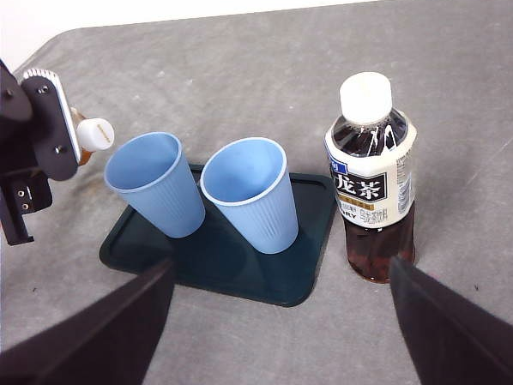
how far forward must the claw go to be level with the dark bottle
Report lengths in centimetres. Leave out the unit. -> 13.1
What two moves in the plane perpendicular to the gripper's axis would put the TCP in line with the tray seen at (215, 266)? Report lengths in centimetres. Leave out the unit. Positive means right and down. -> [-7.1, 16.6]
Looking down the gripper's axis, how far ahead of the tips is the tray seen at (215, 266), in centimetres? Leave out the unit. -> 24.7
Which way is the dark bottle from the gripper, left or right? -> right
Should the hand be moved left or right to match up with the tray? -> left
